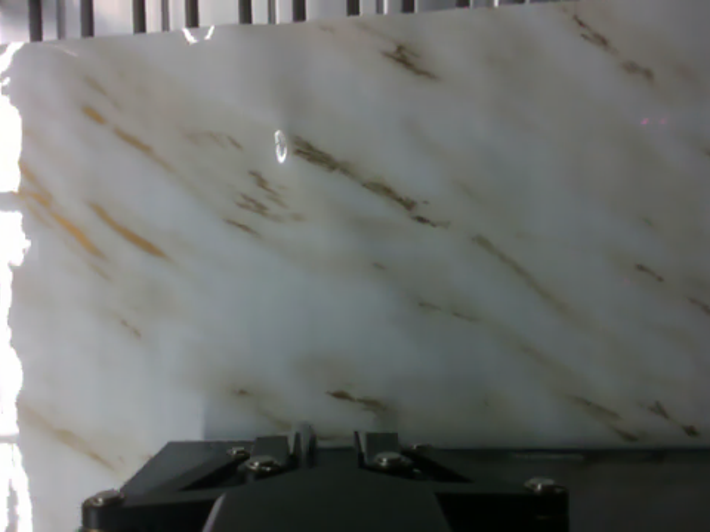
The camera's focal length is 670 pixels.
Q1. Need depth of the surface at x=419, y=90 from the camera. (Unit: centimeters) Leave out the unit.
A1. 49.0

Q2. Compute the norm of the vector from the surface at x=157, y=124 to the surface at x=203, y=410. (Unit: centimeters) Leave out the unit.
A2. 21.8

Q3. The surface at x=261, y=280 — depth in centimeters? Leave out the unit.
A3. 50.0

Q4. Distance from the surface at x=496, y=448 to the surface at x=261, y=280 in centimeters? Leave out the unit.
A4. 21.5

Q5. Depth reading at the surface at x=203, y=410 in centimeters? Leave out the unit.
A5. 50.6

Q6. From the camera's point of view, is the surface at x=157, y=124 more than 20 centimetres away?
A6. Yep.

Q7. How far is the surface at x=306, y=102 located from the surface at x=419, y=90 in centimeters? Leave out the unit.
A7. 8.3

